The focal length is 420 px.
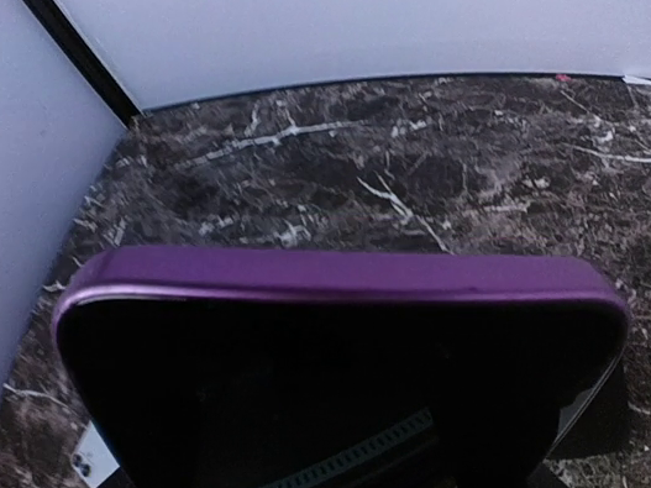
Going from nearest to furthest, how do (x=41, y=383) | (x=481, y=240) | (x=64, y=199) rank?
(x=481, y=240)
(x=41, y=383)
(x=64, y=199)

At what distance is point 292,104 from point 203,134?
0.463 feet

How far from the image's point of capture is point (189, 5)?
0.512 meters

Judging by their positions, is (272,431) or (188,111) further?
(188,111)

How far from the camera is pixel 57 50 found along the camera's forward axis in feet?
1.891

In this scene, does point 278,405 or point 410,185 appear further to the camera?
point 410,185

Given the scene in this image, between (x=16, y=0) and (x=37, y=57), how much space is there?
0.109 m

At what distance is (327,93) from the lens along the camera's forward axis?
55.1cm

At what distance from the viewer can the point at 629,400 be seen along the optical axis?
25.7cm

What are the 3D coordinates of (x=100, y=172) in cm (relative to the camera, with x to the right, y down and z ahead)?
(-38.0, -12.0, 64.1)

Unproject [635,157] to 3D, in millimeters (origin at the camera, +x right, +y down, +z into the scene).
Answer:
(328, -91, 359)

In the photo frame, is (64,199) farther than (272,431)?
Yes

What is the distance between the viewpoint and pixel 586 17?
0.387 metres

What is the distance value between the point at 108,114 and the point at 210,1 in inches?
13.16

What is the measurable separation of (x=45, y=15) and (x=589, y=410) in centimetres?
87.0

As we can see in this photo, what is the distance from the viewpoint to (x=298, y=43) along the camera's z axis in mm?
540

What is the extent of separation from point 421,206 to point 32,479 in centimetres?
55.8

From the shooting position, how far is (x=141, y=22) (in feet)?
1.806

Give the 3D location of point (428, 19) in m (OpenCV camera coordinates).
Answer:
(0.126, -0.276, 0.460)

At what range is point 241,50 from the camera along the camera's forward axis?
1.860 ft

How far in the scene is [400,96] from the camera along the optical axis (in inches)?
19.82

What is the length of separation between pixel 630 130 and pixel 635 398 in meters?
0.292

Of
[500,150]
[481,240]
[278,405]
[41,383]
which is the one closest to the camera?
[278,405]
